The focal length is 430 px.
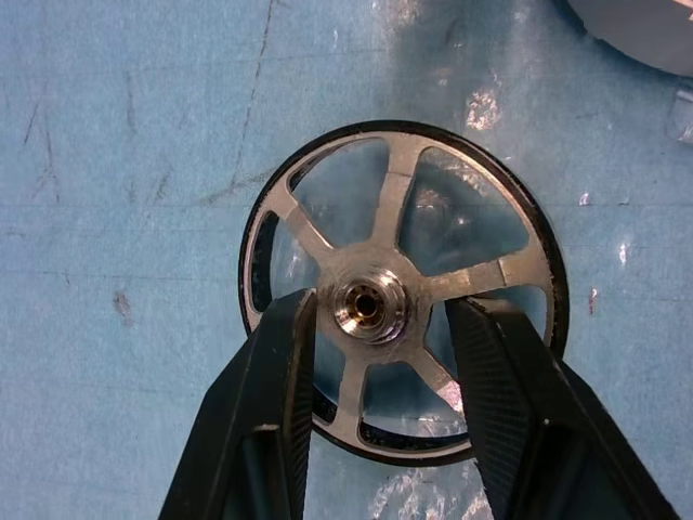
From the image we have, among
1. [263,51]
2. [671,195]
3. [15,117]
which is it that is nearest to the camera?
[671,195]

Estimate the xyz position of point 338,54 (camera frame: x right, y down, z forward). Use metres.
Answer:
(-0.002, -0.065, 0.130)

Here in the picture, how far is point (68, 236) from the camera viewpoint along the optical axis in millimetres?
154

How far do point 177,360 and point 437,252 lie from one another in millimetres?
96

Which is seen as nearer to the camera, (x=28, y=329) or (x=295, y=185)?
(x=295, y=185)

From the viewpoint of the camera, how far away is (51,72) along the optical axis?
0.153m

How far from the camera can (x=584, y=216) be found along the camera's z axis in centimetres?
11.7

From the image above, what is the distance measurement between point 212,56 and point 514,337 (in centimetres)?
12.8

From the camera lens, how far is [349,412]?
0.415ft

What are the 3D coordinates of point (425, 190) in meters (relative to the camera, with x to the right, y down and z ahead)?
(0.023, -0.022, 0.123)

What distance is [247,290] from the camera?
0.457 feet

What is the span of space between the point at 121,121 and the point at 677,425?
19.7cm

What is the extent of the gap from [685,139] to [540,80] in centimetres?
4.1

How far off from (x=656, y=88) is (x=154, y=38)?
155mm

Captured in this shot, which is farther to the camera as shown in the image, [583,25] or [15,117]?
[15,117]

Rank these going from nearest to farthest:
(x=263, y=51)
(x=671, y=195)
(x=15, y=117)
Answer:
(x=671, y=195) < (x=263, y=51) < (x=15, y=117)

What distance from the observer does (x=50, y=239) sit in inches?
6.13

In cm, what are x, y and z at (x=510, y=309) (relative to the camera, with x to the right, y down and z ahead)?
(3.5, 0.9, 9.0)

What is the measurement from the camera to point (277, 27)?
134mm

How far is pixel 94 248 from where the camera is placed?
15.2 centimetres

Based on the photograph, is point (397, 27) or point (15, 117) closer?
point (397, 27)

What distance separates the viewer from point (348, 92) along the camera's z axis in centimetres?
13.0

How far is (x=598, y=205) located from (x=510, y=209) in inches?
0.93
